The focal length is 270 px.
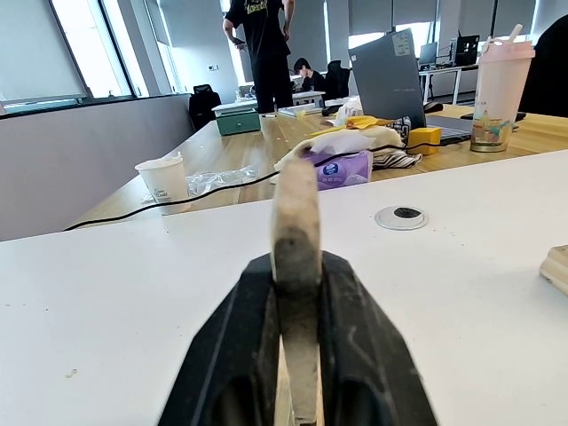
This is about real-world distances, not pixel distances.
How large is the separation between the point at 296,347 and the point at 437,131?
533 mm

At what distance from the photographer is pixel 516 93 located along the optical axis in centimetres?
42.8

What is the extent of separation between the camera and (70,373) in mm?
166

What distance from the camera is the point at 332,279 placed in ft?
0.236

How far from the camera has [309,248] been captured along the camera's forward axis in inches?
2.60

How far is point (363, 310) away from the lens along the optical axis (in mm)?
63

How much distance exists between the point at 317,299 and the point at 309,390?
0.042 metres

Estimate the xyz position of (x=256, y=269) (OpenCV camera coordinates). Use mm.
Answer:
(-10, 10, 76)

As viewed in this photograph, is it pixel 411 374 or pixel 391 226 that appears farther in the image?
pixel 391 226

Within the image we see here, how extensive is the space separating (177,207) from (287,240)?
0.410 metres

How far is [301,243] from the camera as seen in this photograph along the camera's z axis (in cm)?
6.6

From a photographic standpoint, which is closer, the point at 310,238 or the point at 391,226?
the point at 310,238

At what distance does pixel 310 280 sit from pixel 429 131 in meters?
0.520

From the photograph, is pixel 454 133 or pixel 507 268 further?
pixel 454 133

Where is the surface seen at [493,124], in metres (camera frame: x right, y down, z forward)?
(0.339, -0.185, 0.455)

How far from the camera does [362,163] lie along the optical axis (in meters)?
0.412

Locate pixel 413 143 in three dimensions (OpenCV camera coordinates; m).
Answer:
(0.228, -0.171, 0.509)

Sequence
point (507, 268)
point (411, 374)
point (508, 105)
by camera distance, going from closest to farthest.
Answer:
point (411, 374), point (507, 268), point (508, 105)

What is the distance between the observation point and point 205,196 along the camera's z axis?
1.500 feet

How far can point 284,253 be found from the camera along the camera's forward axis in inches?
2.63

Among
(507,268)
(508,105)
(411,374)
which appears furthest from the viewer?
(508,105)

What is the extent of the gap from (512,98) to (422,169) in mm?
183

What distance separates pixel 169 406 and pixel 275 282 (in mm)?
35
